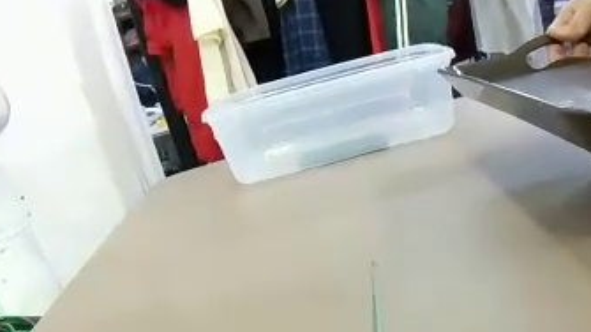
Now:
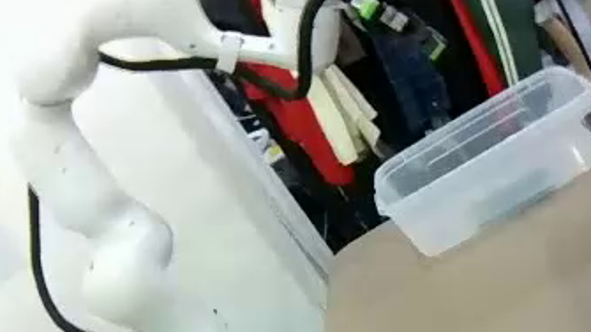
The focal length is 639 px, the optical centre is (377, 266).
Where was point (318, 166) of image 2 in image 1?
[194, 141]
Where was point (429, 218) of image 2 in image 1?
[251, 136]
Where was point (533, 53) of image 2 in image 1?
hidden
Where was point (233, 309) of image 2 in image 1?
[69, 254]
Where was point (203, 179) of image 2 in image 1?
[78, 113]
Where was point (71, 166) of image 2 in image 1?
out of view
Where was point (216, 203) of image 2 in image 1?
[82, 141]
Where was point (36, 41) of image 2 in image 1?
out of view
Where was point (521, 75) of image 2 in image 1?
hidden
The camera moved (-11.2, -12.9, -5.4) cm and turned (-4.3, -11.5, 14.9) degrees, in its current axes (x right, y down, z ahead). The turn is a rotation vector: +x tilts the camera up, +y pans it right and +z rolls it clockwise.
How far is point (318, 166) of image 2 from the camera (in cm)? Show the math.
Same point in image 1: (194, 141)
Lens distortion: too large to triangulate
Depth by eye ≈ 227.2 cm
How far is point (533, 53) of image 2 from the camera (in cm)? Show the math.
Same point in image 1: hidden, so can't triangulate
Depth by eye ≈ 183.6 cm
